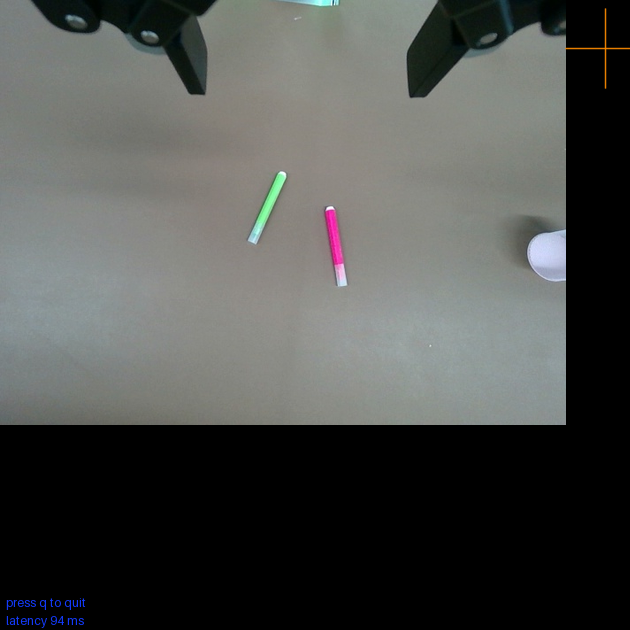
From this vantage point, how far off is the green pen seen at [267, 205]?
About 57.5 centimeters

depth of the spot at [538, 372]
About 54.1 centimeters

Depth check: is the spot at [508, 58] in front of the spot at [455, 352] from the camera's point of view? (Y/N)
N

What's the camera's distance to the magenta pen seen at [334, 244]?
About 56.4 centimeters

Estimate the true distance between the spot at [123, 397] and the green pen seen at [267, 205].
About 36.9 centimeters

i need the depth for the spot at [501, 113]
About 63.6 centimeters

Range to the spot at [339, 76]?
About 64.3 centimeters

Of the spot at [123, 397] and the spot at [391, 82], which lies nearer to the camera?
The spot at [123, 397]

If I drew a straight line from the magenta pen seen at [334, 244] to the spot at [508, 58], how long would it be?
About 51.0 centimeters

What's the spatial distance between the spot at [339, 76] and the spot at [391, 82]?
About 9.9 centimeters

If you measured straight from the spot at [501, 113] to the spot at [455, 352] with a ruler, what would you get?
About 44.1 centimeters

